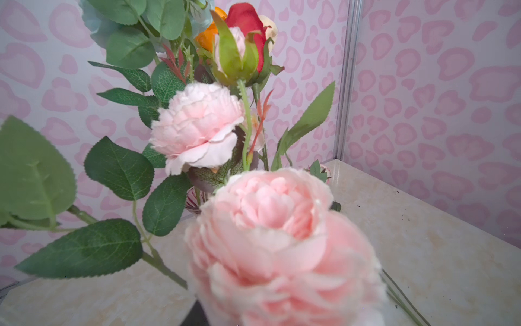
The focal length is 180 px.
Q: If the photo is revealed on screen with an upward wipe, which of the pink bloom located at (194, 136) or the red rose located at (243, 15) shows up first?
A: the pink bloom
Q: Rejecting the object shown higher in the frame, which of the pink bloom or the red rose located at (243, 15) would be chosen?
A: the pink bloom
